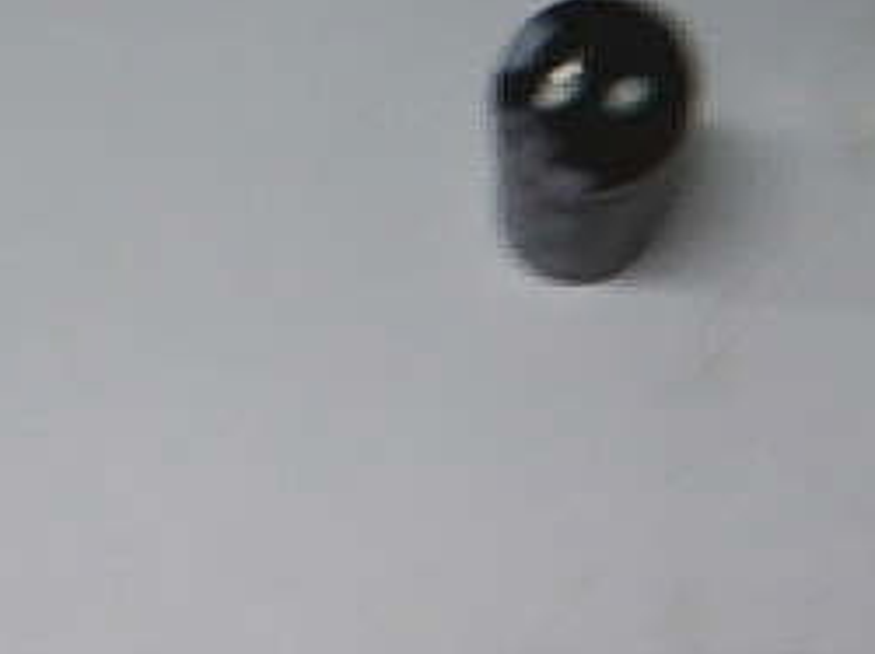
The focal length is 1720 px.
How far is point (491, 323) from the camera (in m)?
0.298
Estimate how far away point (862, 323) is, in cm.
29.5
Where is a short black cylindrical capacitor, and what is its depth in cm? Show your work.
Location: (593, 78)
Opposite edges: (498, 138), (687, 138)
Apparent size = 687 - 498 = 189 px
Real size: about 2.8 cm
Distance from the camera = focal length * real size / apparent size = 1720 * 2.8 / 189 = 25.5 cm
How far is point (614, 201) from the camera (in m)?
0.257
